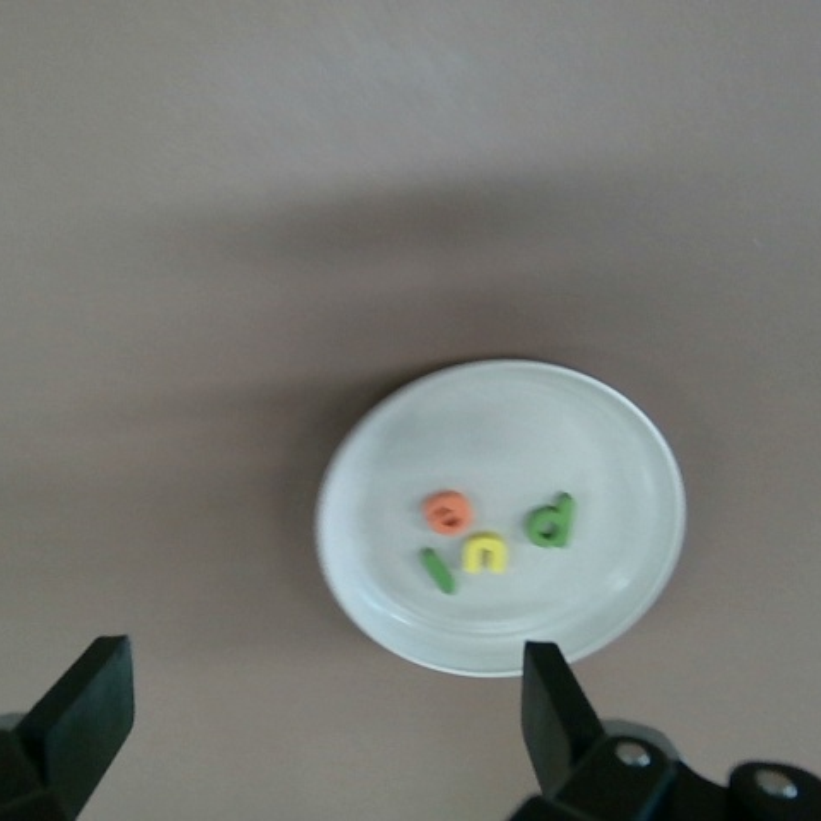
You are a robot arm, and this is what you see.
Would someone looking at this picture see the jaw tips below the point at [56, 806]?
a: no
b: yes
a: no
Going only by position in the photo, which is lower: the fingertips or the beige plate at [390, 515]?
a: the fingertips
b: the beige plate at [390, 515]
a: the fingertips
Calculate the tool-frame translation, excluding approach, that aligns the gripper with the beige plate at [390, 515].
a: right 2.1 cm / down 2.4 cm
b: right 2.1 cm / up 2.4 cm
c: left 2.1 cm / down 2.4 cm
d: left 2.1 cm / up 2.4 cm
a: right 2.1 cm / down 2.4 cm
